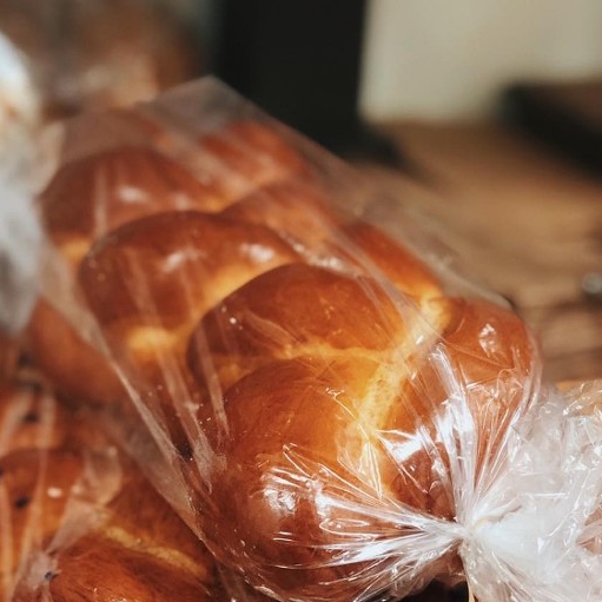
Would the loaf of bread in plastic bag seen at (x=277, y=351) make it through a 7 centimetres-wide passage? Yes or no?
No.
